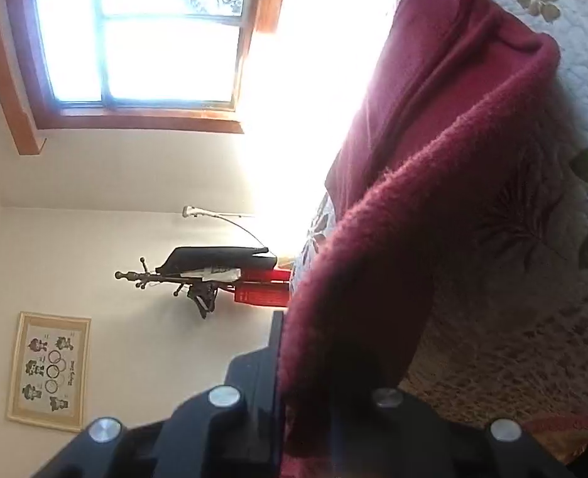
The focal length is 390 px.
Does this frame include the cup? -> No
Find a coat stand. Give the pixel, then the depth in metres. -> (201, 284), 2.67 m
